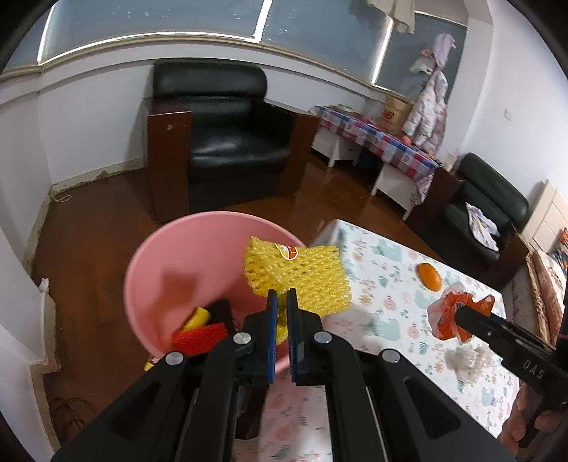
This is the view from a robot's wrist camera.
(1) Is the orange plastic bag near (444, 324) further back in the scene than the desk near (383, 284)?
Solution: No
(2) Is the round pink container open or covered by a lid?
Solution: It is open, with no lid on it.
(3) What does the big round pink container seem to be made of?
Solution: It seems to be made of plastic.
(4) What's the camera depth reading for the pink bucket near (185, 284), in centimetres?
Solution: Depth: 32.2 cm.
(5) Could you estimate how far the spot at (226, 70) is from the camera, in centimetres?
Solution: It's roughly 107.0 cm from the lens.
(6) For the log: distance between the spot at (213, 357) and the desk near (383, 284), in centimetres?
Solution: 31.3 cm
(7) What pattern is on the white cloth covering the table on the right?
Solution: Small scattered flowers
